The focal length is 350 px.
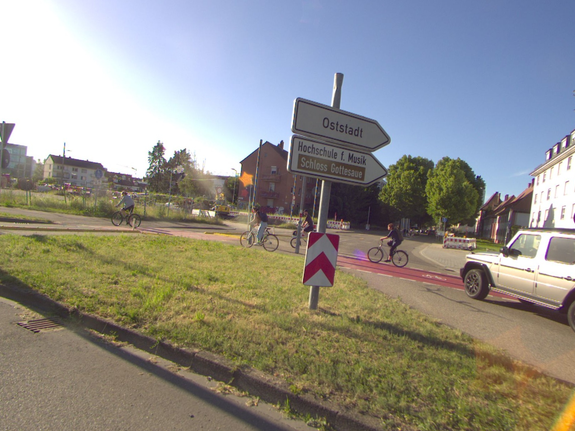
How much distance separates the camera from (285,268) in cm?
914

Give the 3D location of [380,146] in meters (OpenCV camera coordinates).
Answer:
(1.42, -1.03, 5.47)

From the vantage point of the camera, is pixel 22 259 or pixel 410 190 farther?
pixel 410 190

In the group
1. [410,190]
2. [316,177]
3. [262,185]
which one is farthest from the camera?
[410,190]

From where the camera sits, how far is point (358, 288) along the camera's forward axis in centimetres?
755

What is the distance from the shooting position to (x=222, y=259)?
9.29 m

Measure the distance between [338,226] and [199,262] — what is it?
43325mm

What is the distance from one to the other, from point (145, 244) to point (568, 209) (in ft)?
146

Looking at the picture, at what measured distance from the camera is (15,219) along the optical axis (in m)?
15.0

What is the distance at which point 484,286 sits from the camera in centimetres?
878

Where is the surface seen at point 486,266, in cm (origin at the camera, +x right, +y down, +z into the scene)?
(505, 125, 895)

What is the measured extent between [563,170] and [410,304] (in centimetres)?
4640

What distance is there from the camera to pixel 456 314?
7.03 m

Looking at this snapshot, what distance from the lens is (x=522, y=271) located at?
7820 millimetres

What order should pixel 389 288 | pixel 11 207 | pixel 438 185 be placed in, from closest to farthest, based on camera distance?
pixel 389 288 → pixel 11 207 → pixel 438 185

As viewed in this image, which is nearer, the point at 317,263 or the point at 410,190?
the point at 317,263

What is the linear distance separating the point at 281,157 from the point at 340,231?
64.4 feet

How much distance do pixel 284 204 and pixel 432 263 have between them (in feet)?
140

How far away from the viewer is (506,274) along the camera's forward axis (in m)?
8.25

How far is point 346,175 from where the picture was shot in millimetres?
5223

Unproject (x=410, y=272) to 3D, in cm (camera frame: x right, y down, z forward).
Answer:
(468, 208, 1344)

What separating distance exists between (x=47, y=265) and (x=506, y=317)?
29.6 feet
